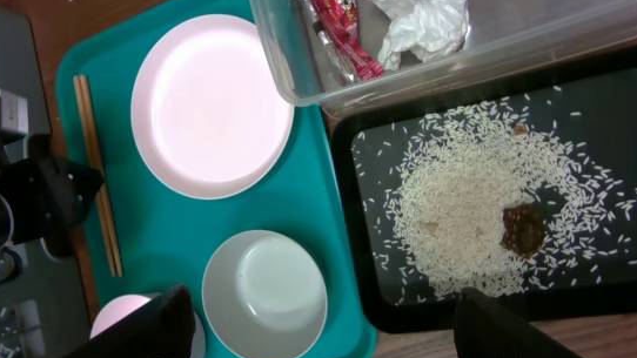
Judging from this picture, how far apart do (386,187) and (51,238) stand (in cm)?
38.8

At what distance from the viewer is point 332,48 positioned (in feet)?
1.080

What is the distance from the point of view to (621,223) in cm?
29.9

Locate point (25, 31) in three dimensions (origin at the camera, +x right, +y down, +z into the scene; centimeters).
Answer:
(-37.1, -18.8, 47.6)

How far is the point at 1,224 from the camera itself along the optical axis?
287mm

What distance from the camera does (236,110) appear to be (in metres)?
0.392

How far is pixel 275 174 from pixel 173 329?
0.994 feet

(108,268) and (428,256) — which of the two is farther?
(108,268)

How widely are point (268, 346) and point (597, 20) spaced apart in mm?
361

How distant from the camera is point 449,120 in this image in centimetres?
33.5

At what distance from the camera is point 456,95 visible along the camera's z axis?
32.2cm

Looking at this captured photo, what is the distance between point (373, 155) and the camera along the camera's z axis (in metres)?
0.356

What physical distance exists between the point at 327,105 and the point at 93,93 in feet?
0.979

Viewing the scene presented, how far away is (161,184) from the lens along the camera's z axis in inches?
16.73

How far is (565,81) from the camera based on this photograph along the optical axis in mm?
306

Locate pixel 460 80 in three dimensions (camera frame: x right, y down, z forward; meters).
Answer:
(0.118, -0.083, 0.315)

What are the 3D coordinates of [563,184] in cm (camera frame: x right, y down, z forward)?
(20.2, 0.5, 31.0)

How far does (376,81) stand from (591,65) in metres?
0.183

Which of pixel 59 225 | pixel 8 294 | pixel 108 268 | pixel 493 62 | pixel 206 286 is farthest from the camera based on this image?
pixel 108 268

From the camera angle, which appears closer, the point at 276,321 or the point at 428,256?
the point at 428,256

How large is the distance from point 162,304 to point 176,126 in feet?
1.184

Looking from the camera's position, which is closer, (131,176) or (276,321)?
(276,321)

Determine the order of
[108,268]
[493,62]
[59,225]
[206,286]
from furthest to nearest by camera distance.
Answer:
[108,268]
[206,286]
[59,225]
[493,62]
